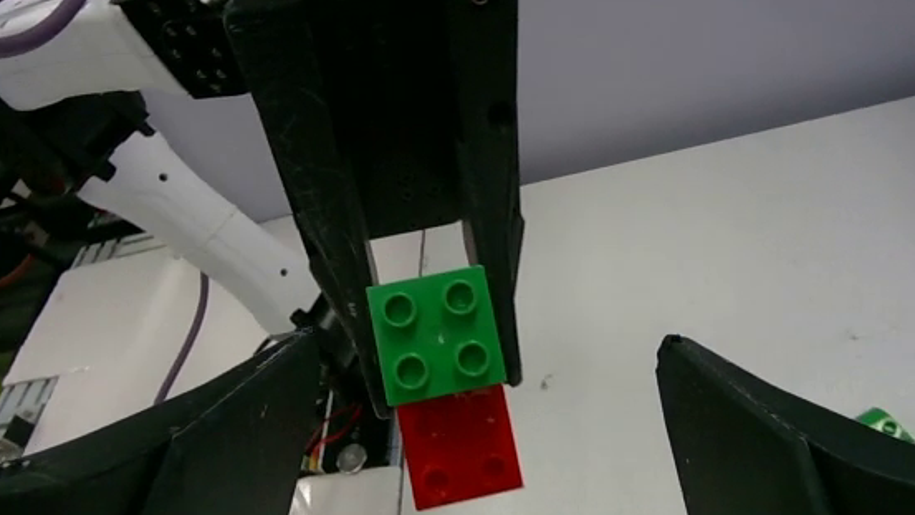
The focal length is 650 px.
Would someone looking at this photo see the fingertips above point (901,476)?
yes
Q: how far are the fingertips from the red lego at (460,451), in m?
0.048 m
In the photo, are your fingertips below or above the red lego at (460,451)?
above
